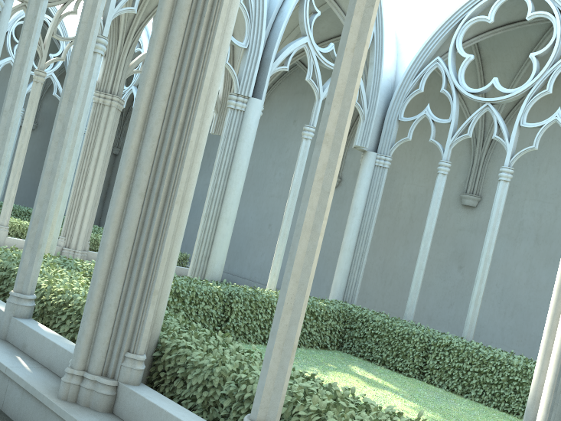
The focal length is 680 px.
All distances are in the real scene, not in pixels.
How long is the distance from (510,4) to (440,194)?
421 centimetres

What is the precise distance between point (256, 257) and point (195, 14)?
57.6 feet

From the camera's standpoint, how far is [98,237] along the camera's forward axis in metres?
16.0

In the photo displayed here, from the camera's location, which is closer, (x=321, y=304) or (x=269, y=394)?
(x=269, y=394)

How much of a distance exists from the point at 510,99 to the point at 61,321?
941 cm

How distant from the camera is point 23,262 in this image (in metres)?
6.22

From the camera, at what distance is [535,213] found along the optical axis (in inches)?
638

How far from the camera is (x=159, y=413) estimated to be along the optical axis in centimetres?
445

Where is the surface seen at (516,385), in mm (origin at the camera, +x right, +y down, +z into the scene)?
(3619, 2681, 10479)

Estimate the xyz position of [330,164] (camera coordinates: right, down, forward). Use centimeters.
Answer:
(29, -26, 393)

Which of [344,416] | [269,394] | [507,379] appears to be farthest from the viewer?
[507,379]

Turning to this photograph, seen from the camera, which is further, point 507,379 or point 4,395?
point 507,379

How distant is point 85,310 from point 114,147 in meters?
25.3

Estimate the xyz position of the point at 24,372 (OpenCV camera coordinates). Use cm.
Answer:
(-202, 128, 528)

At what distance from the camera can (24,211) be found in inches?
853

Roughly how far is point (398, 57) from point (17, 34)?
1657 cm

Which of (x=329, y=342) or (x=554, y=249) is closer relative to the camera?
(x=329, y=342)

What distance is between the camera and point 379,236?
752 inches

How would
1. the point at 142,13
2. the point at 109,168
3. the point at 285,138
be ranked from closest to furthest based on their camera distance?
the point at 142,13, the point at 285,138, the point at 109,168

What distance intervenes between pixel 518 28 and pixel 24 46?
11.8 meters

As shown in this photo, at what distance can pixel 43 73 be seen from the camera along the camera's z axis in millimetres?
13749

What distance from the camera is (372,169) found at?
1421 cm

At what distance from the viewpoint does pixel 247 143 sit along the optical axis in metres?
11.4
